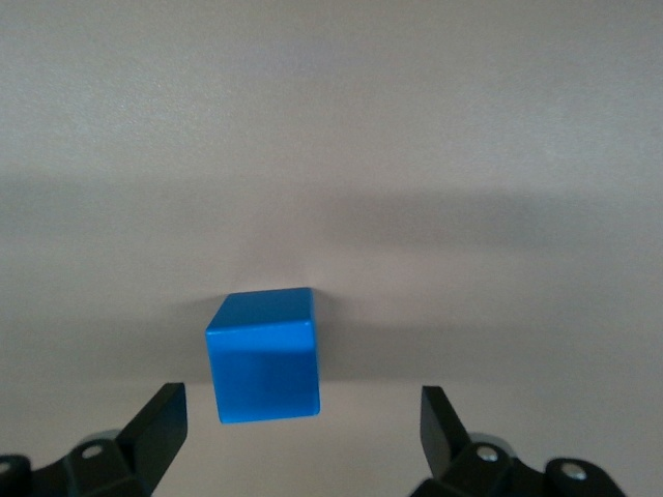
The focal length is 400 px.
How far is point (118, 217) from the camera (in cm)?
21.2
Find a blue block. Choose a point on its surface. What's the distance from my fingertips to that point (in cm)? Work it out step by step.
Where the fingertips would meet: at (307, 396), depth: about 16.4 cm
Blue block: at (261, 331), depth: about 17.9 cm
Ahead = object depth - fingertip depth = 17.9 - 16.4 = 1.5 cm
Right of the fingertips: about -2.2 cm
Down from the fingertips: about -2.3 cm
Distance = sqrt(ahead^2 + right^2 + down^2) = sqrt(1.5^2 + (-2.2)^2 + (-2.3)^2) = 3.5 cm
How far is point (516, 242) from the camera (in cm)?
22.9
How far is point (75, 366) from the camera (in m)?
0.230
